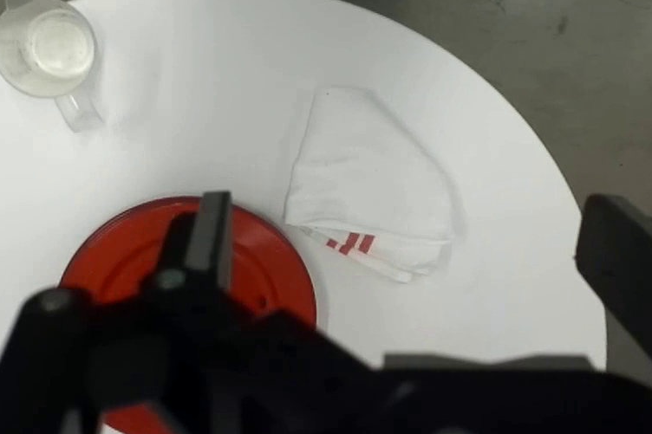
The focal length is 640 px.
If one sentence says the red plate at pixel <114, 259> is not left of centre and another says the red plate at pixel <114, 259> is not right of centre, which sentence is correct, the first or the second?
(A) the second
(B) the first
(A)
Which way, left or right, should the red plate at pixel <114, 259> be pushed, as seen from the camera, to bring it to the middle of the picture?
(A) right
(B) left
(A)
